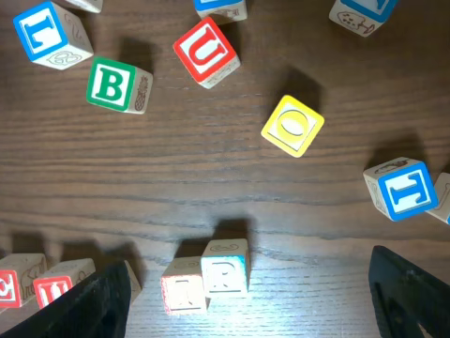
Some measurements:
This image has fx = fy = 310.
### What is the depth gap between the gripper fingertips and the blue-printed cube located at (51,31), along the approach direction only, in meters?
Estimated 0.140 m.

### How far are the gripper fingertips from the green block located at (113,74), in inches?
I'd put it at 6.3 in.

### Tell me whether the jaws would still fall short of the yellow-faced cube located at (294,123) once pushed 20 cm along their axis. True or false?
False

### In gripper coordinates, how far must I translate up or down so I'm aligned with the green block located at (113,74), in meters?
It's 0.045 m up in the gripper's frame.

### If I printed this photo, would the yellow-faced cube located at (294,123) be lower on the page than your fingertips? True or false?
False.

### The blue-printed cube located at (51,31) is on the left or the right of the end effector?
Left, that's it.

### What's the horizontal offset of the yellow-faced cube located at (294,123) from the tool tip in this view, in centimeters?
Around 3.3 cm to the right.

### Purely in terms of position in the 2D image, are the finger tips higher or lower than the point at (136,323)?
The finger tips are higher in the 2D image.

